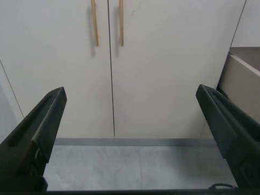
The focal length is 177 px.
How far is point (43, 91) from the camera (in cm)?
70.8
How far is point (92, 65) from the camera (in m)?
0.643
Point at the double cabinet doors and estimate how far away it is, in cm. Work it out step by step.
Position in the image: (109, 65)
Opposite edges: (4, 69), (221, 69)
Size in the image = 221 - 4 = 217 px
Actual size ~ 80.6 cm
Depth = focal length * actual size / size in the image = 177 * 80.6 / 217 = 65.7 cm
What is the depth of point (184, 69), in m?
0.648
